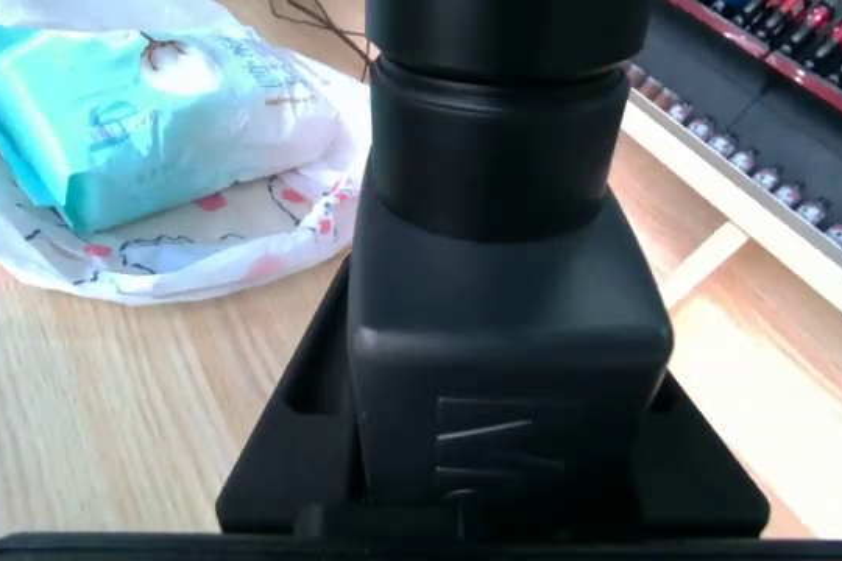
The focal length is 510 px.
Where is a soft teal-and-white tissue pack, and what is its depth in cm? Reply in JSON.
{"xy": [134, 119], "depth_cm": 25.7}
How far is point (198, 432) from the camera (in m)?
0.231
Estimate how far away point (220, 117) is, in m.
0.302
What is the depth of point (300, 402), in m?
0.080
